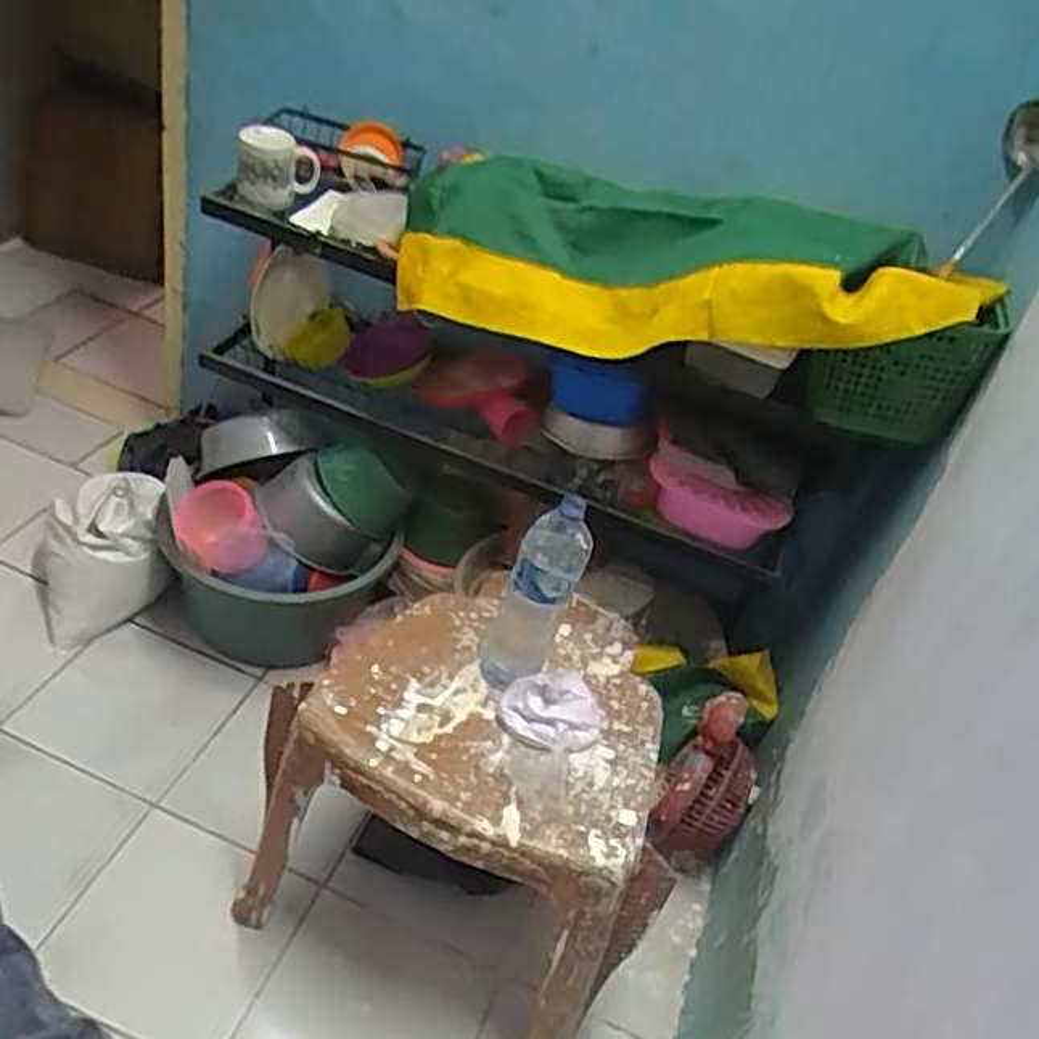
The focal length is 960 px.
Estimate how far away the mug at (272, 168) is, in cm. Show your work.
Edge pixels: (274, 125), (274, 214)
Real size: about 13.3 cm
Apparent size = 214 - 125 = 89 px
Depth = focal length * real size / apparent size = 960 * 13.3 / 89 = 143.5 cm
